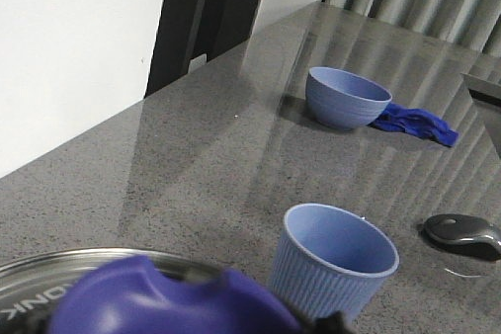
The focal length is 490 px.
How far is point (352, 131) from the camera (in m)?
0.844
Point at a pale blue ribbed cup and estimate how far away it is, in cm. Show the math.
Location: (331, 281)
Edge pixels: (283, 230), (373, 294)
Apparent size = √((373 - 283)² + (294 - 230)²) = 110 px
True size ≈ 7.5 cm
Depth = focal length · true size / apparent size = 490 · 7.5 / 110 = 33.4 cm
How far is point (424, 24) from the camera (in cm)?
212.8
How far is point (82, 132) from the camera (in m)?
0.583
